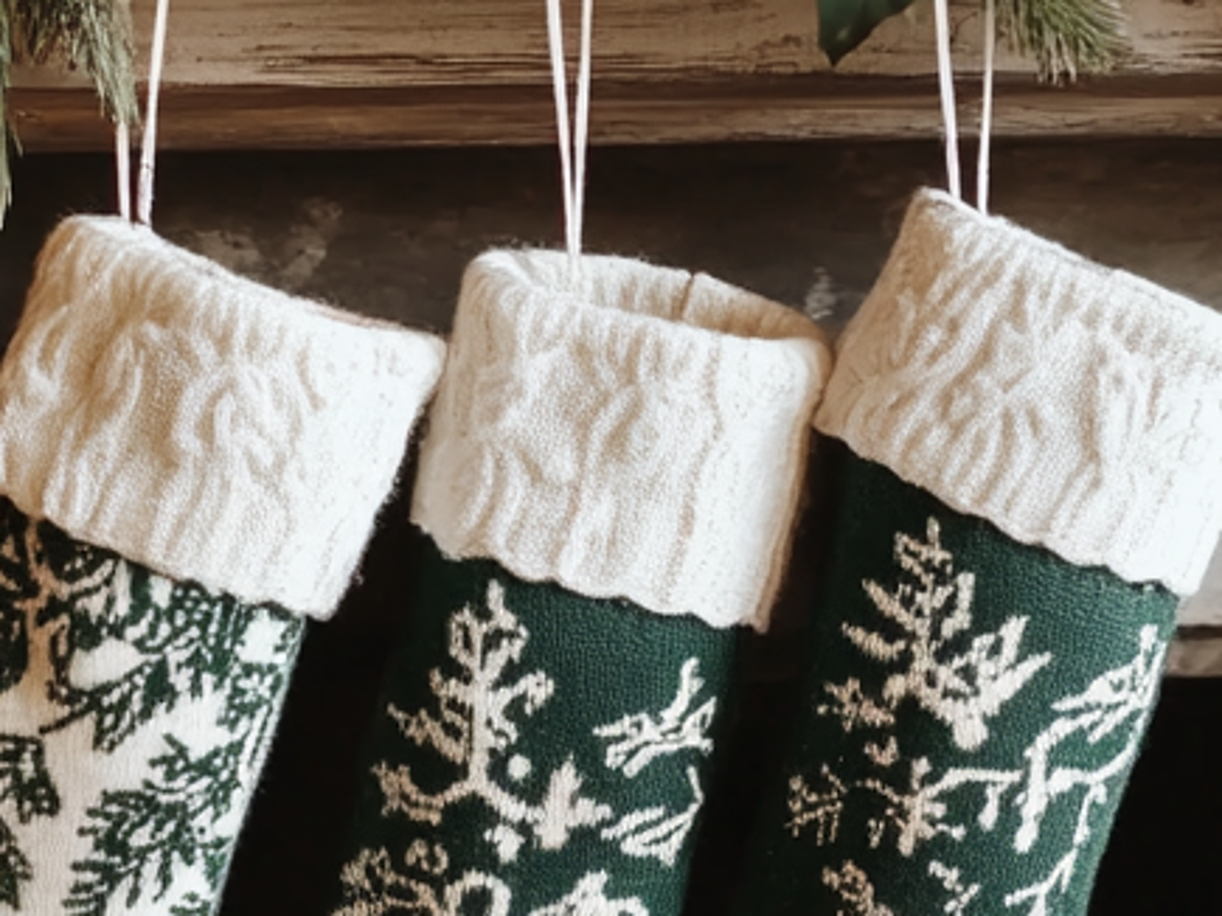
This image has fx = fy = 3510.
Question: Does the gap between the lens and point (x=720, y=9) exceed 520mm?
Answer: Yes

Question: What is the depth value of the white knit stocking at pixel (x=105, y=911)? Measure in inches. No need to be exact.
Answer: 45in

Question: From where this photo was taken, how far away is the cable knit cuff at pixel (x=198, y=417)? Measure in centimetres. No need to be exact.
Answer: 110cm

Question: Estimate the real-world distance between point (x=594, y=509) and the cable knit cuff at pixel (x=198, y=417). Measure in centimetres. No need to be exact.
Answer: 13cm

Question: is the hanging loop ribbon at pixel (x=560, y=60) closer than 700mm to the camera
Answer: No

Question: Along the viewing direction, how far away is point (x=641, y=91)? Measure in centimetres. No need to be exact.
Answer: 117cm

